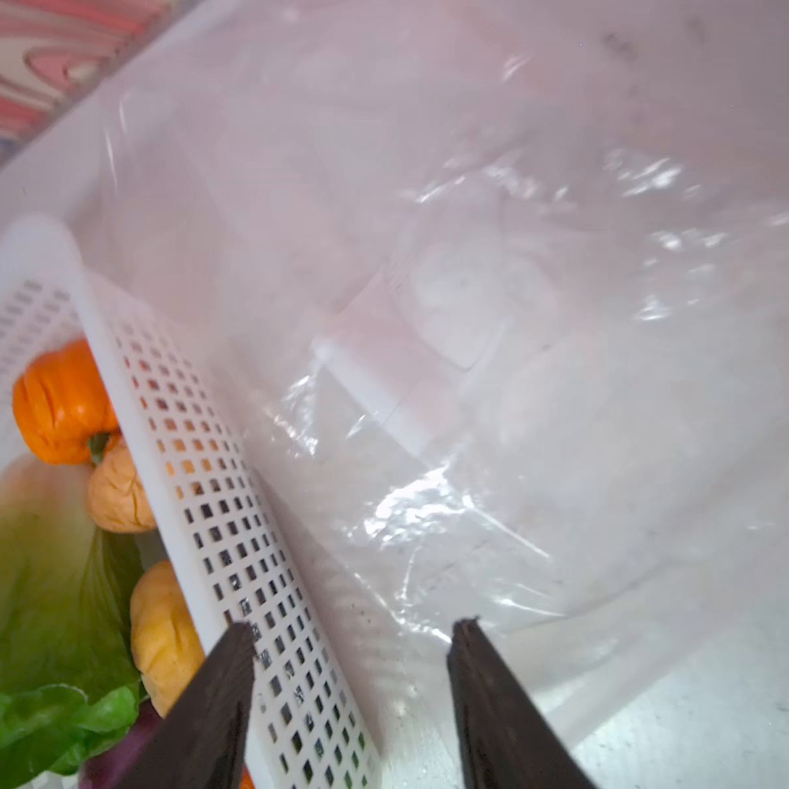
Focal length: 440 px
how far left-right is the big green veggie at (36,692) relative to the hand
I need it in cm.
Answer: left 14.2
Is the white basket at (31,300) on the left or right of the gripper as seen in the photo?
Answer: left
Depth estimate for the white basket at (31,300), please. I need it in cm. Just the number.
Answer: 24.1
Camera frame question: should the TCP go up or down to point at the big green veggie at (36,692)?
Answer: down
